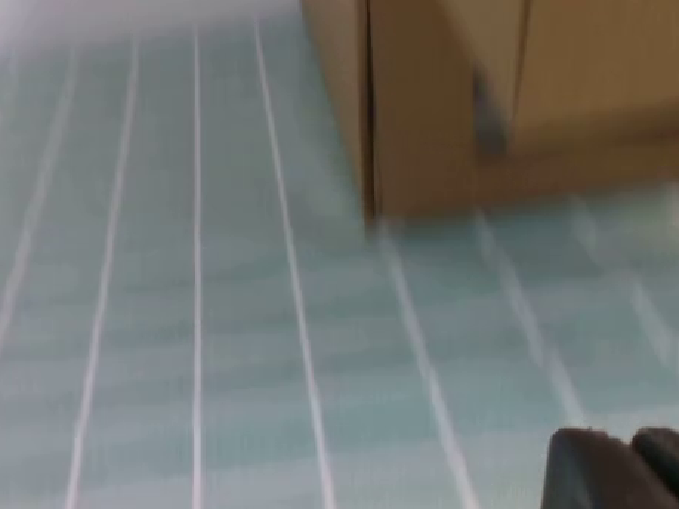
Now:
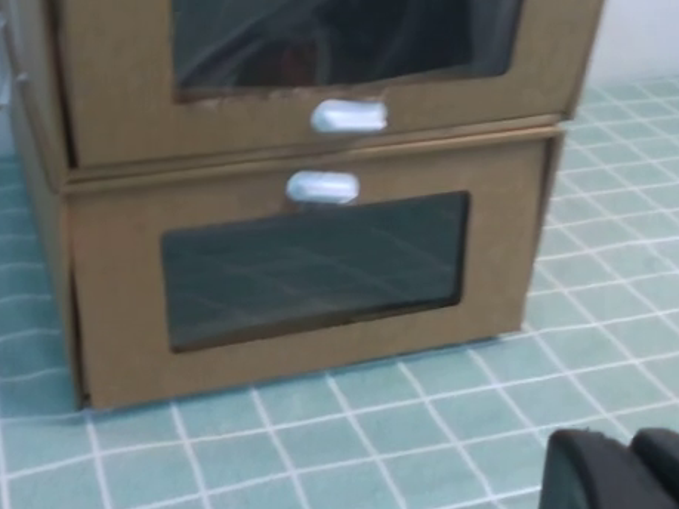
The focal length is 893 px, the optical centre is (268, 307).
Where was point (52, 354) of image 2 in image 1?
[342, 182]
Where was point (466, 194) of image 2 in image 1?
out of view
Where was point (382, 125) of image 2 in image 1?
out of view
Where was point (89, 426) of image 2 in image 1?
[384, 242]
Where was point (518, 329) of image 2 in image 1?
out of view
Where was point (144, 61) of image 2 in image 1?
out of view
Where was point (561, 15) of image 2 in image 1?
out of view
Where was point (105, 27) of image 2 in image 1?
out of view
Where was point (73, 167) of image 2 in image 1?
out of view
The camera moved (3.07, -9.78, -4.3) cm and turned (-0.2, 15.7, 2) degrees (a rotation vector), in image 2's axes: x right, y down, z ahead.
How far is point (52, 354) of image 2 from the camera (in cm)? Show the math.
Same point in image 1: (342, 182)
Lens distortion: small
Corrected for the turn = (342, 182) rotated by (0.2, -15.7, -2) degrees = (90, 179)
Shift in y = 179 - 354 = -175 px
Pixels from centre = 179 - 307 = -128 px
Depth = (focal length * move down - pixels from centre * move ahead) / shift = (893 * (-9.78) - (-128) * (-4.3)) / (-175) = (-8733.54 - 550.4) / (-175) = -9283.94 / (-175) = 53.1 cm
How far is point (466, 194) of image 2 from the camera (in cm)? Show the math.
Same point in image 1: out of view, so can't triangulate
Depth by eye ~ 49.2 cm
